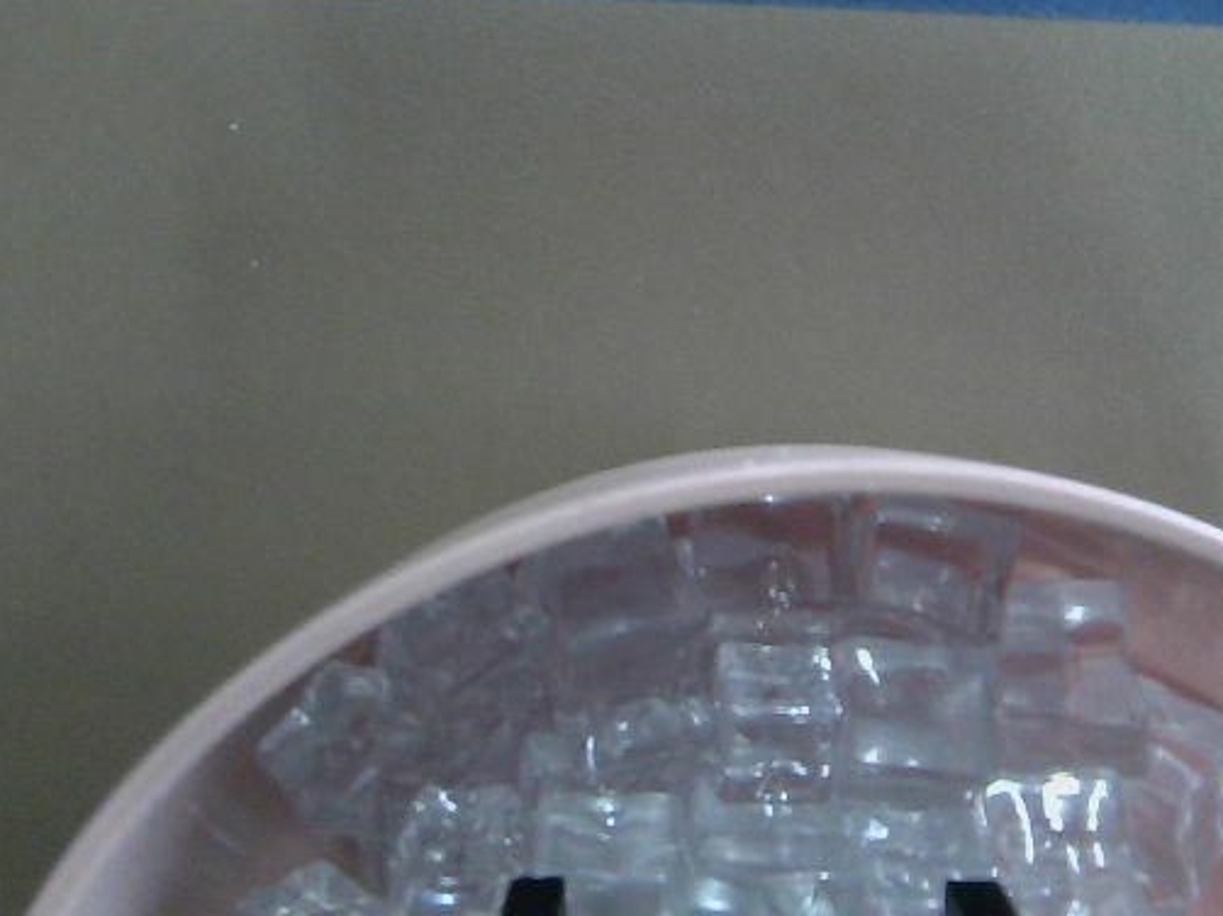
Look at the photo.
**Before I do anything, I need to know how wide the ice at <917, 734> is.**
2.3 cm

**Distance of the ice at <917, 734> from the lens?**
17.2 cm

